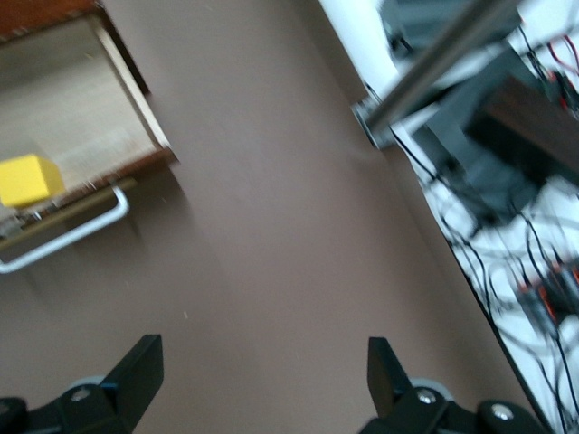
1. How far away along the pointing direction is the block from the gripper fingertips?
21.4 centimeters
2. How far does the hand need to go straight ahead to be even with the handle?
26.5 centimeters
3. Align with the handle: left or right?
left
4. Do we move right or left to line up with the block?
left
